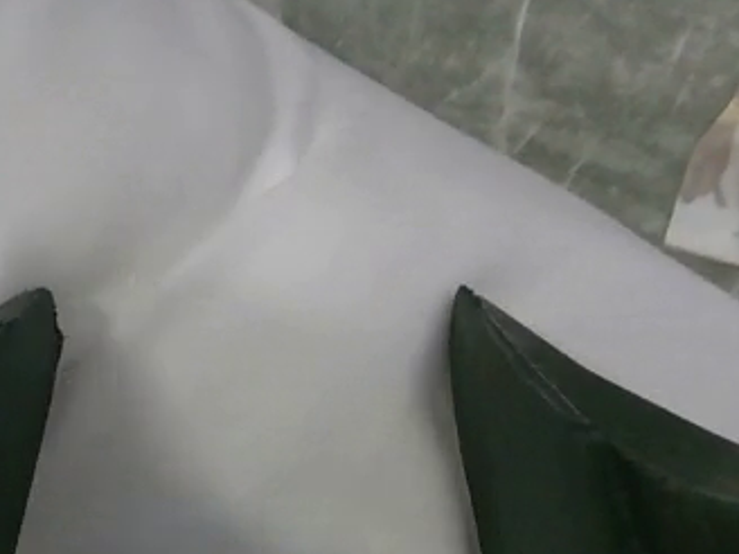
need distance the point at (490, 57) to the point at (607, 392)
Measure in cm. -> 29.6 cm
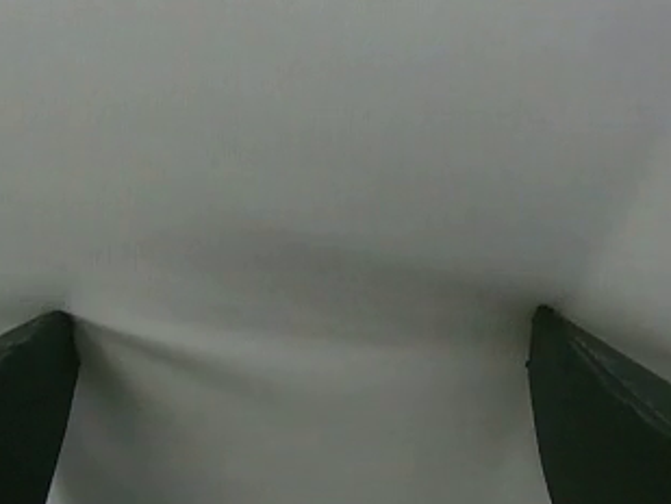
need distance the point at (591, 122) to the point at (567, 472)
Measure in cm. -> 5.1 cm
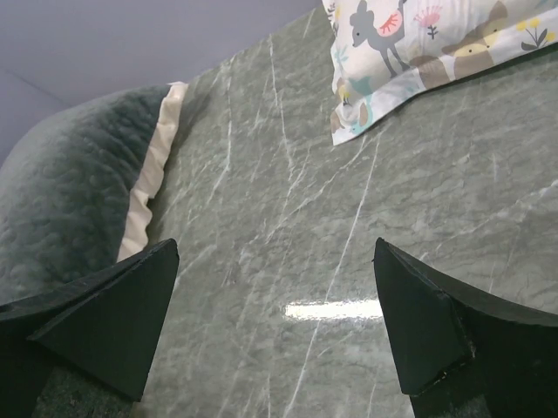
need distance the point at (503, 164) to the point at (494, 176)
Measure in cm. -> 1.4 cm
